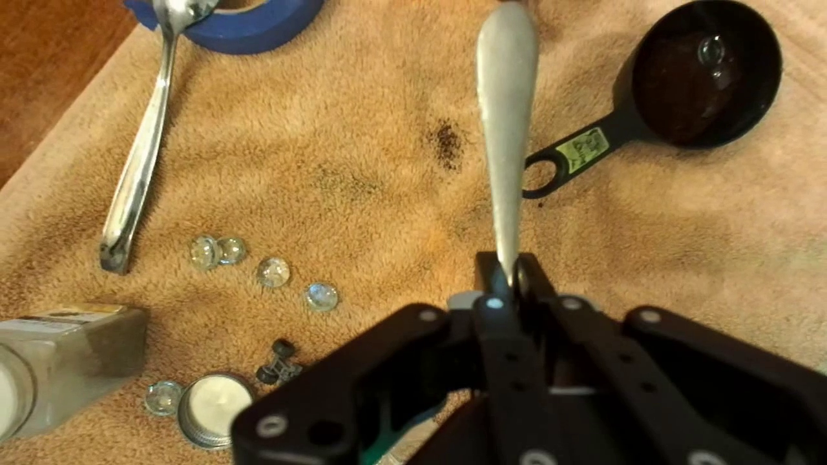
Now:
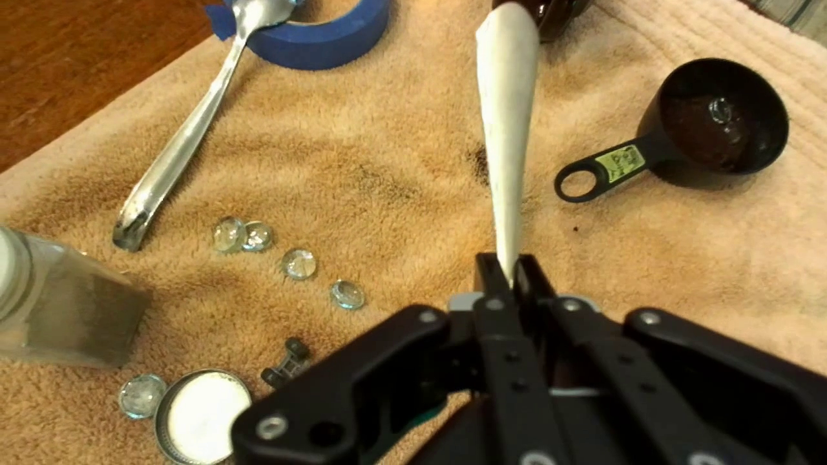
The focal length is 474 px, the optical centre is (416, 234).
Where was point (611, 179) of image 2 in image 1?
[571, 170]
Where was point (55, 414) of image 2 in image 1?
[99, 416]
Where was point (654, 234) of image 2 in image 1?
[621, 203]
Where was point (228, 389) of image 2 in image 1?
[233, 385]
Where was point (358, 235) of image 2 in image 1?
[325, 236]
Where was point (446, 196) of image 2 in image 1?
[408, 187]
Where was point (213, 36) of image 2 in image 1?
[141, 25]
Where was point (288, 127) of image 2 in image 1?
[240, 130]
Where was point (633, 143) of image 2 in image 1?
[598, 125]
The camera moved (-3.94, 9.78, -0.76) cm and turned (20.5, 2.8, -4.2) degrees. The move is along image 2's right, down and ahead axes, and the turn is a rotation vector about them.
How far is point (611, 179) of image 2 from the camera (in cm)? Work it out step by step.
In image 1: (571, 170)
Lens distortion: small
Corrected for the turn = (571, 170) rotated by (-20.5, -2.8, 4.2) degrees = (546, 352)
Shift in y = 352 - 179 = 173 px
Pixels from centre = 352 - 234 = 118 px
Depth = (focal length × move down - pixels from centre × move ahead) / shift = (474 × 9.78 - 118 × (-0.76)) / 173 = (4635.72 - (-89.68)) / 173 = 4725.4 / 173 = 27.3 cm
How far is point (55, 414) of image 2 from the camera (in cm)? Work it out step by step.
In image 1: (99, 416)
Lens distortion: small
Corrected for the turn = (99, 416) rotated by (-20.5, -2.8, 4.2) degrees = (-42, 632)
Shift in y = 632 - 414 = 218 px
Pixels from centre = 632 - 234 = 398 px
Depth = (focal length × move down - pixels from centre × move ahead) / shift = (474 × 9.78 - 398 × (-0.76)) / 218 = (4635.72 - (-302.48)) / 218 = 4938.2 / 218 = 22.7 cm
